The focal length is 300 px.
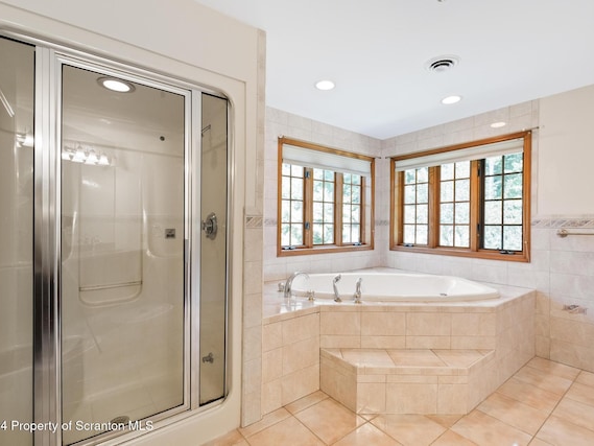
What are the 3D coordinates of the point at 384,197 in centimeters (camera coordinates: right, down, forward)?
(116, -33, 395)

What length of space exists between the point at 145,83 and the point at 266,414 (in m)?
2.00

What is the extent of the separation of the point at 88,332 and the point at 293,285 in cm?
167

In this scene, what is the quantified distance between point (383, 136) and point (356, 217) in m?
1.09

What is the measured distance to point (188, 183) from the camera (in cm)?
168

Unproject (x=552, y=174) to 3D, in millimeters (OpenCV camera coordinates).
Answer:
(2218, -416, 2577)

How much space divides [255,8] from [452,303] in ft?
7.56

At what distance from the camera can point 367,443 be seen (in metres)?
1.62

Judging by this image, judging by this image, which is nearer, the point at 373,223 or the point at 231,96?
the point at 231,96

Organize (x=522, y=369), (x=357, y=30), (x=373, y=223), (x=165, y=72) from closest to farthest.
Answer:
(x=165, y=72), (x=357, y=30), (x=522, y=369), (x=373, y=223)

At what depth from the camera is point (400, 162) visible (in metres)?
3.82

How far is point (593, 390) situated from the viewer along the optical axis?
2.12 metres

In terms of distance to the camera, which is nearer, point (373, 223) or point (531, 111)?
point (531, 111)

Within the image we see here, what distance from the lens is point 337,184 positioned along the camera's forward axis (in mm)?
3654

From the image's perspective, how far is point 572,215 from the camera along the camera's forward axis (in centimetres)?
246

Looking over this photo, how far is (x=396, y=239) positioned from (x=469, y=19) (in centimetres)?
264

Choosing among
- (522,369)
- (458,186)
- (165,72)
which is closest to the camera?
(165,72)

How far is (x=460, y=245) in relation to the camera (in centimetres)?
334

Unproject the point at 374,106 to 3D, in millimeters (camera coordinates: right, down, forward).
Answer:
(742, -1117, 2878)

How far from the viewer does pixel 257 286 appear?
180cm

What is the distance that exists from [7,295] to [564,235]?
366 cm

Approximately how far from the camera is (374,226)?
393 centimetres

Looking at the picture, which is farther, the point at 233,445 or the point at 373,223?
the point at 373,223
